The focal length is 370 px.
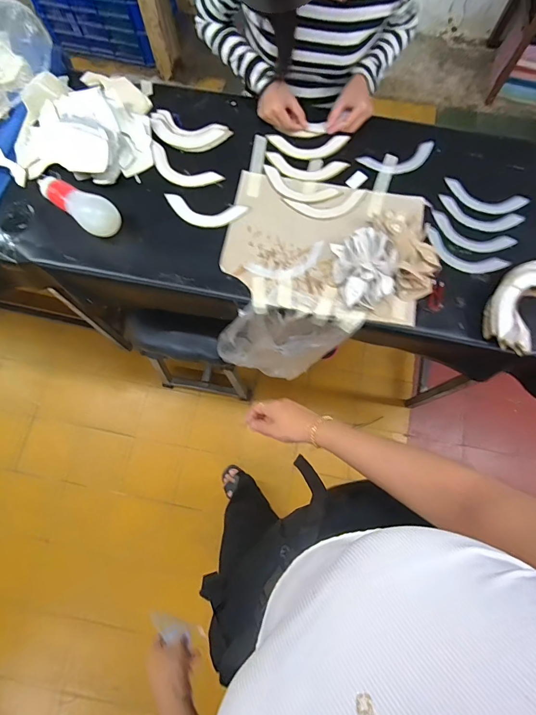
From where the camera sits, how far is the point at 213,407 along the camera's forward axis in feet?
4.571

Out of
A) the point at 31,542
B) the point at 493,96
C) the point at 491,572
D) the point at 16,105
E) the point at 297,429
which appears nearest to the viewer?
the point at 491,572

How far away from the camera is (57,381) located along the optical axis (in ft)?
4.676

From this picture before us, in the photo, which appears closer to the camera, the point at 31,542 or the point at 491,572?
the point at 491,572

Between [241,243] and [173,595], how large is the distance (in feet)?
3.919

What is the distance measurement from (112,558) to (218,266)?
3.718ft

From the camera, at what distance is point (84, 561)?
4.169ft

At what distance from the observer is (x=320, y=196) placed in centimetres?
76.9

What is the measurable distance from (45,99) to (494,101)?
1971mm

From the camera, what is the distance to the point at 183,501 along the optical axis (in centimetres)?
137.2

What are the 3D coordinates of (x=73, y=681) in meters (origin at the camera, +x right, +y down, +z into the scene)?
(-0.604, 1.004, 1.151)

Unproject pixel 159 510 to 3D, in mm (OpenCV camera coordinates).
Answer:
(-400, 560, 1360)

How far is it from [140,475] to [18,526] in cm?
43.7

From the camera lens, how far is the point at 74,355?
1.430 m

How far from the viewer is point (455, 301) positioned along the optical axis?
702mm

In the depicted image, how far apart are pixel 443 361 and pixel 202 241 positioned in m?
0.554

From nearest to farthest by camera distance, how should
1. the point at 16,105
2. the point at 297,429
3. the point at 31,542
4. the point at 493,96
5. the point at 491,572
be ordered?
the point at 491,572 < the point at 297,429 < the point at 16,105 < the point at 31,542 < the point at 493,96

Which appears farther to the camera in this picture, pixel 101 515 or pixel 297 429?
pixel 101 515

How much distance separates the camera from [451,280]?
71.3 cm

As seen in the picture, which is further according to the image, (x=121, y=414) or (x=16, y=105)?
(x=121, y=414)

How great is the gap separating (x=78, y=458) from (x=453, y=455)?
54.19 inches

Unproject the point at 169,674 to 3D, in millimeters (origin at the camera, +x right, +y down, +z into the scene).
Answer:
(-131, 424, 495)

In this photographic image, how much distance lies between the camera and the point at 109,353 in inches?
55.79
